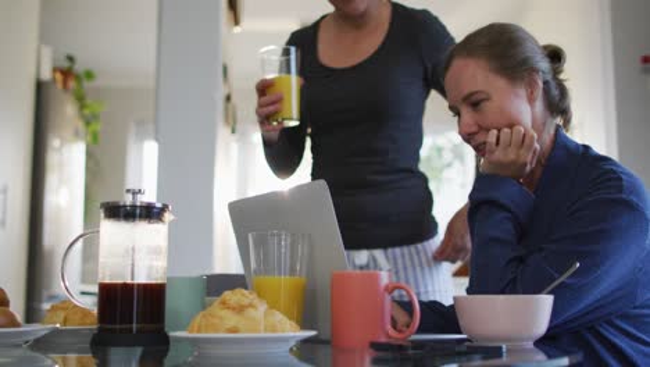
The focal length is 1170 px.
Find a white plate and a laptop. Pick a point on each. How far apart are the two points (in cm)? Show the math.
White plate: at (242, 342), depth ≈ 145.6 cm
Laptop: at (297, 221), depth ≈ 177.9 cm
Difference in the image plane ≈ 15.2 cm
Depth difference = 177.9 - 145.6 = 32.3 cm
Straight-line distance = sqrt(difference in the image plane^2 + depth difference^2) = sqrt(15.2^2 + 32.3^2) = 35.7 cm
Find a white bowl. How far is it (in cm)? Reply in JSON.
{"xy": [504, 317], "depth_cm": 151.8}
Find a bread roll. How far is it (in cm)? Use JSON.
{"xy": [240, 316], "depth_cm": 149.9}
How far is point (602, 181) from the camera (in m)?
1.780
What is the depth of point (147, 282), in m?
1.710
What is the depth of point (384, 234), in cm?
237.0
